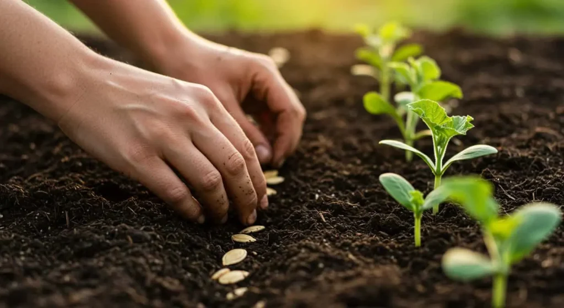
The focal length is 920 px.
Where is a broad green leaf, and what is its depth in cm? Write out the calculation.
Location: (532, 228)
Opposite edges: (510, 255), (551, 204)
Apparent size = sqrt((551 - 510)^2 + (255 - 204)^2) = 65 px
Actual size: about 4.0 cm
Depth = focal length * actual size / apparent size = 920 * 4.0 / 65 = 56.6 cm
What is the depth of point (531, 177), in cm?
75.9
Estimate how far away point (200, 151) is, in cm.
68.2
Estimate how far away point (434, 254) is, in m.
0.643
